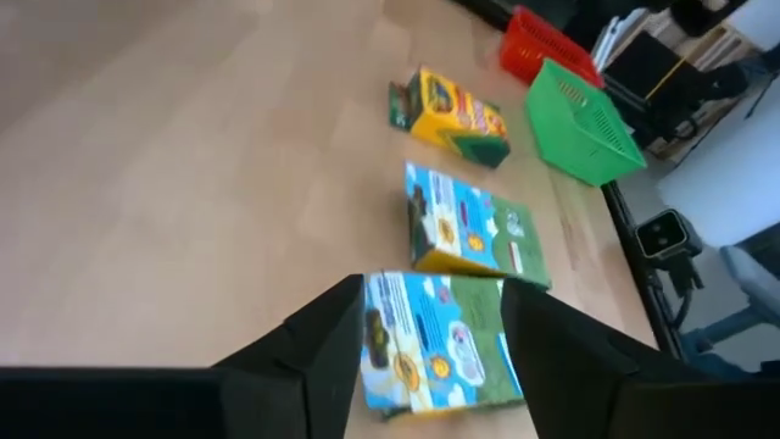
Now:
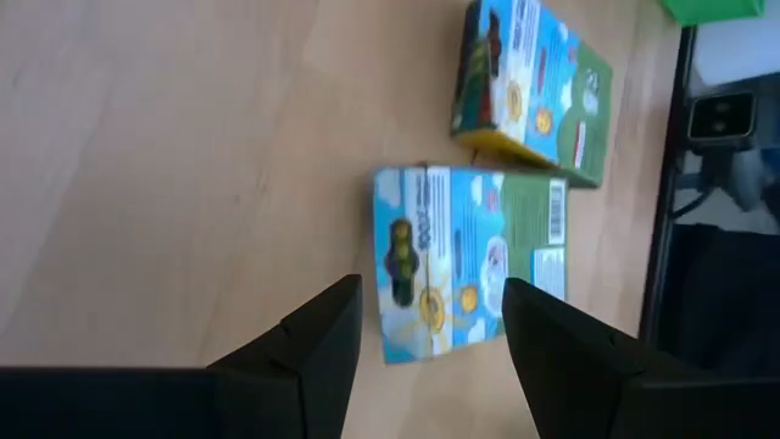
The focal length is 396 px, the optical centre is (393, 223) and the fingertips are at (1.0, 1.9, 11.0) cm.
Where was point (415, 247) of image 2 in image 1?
[384, 325]
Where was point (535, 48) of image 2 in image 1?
[454, 201]
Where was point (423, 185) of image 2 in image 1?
[383, 283]
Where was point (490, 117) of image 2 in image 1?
[427, 240]
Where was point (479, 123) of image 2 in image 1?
[424, 249]
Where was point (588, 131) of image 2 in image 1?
[520, 247]
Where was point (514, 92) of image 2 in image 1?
[444, 225]
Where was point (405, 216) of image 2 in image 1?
[373, 306]
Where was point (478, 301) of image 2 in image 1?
[450, 370]
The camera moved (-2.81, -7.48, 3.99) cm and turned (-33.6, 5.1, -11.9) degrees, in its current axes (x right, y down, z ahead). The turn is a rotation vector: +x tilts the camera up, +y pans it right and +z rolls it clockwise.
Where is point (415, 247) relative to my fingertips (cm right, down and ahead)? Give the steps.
In image 1: (384, 325)
Lens distortion: small
Without the rotation = (384, 325) rotated by (33.6, -5.1, 11.9) degrees = (351, 79)
Disparity in y = 79 - 247 = -168 px
Pixels from centre = 79 - 223 = -144 px
Depth = (focal length * move down - pixels from centre * move ahead) / disparity = (396 * (-7.48) - (-144) * 3.99) / (-168) = (-2962.08 - (-574.56)) / (-168) = -2387.52 / (-168) = 14.2 cm
Right of the camera = (x - centre x) * depth / focal length = (415 - 393) * 14.2 / 396 = 0.8 cm
Down from the camera = (y - centre y) * depth / focal length = (247 - 223) * 14.2 / 396 = 0.9 cm
From the fingertips = (right, down, depth) - fingertips = (0.8, 0.9, 14.2) - (1.0, 1.9, 11.0) = (-0.2, -1.0, 3.2) cm
Between the fingers? no
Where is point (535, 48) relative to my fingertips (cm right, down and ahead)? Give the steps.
In image 1: (454, 201)
Lens distortion: small
Without the rotation = (454, 201) rotated by (33.6, -5.1, 11.9) degrees = (460, -55)
Disparity in y = -55 - 48 = -103 px
Pixels from centre = -55 - 223 = -278 px
Depth = (focal length * move down - pixels from centre * move ahead) / disparity = (396 * (-7.48) - (-278) * 3.99) / (-103) = (-2962.08 - (-1109.22)) / (-103) = -1852.86 / (-103) = 18.0 cm
Right of the camera = (x - centre x) * depth / focal length = (535 - 393) * 18.0 / 396 = 6.5 cm
Down from the camera = (y - centre y) * depth / focal length = (48 - 223) * 18.0 / 396 = -8.0 cm
From the fingertips = (right, down, depth) - fingertips = (6.5, -8.0, 18.0) - (1.0, 1.9, 11.0) = (5.5, -9.9, 7.0) cm
Between the fingers? no
